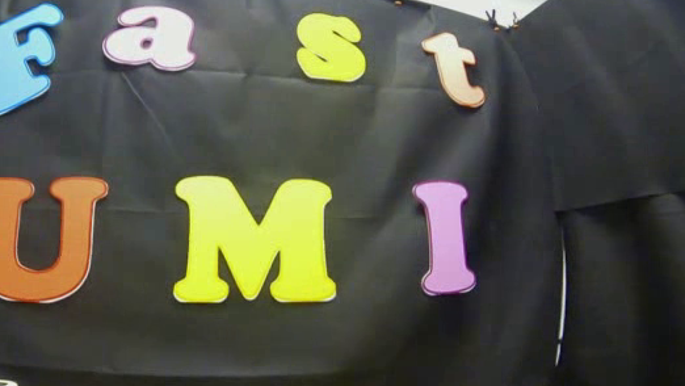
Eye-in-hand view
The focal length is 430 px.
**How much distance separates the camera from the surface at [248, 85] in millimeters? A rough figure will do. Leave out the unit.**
931

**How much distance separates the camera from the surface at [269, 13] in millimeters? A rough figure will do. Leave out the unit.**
1016

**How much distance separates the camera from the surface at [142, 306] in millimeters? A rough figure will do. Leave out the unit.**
713

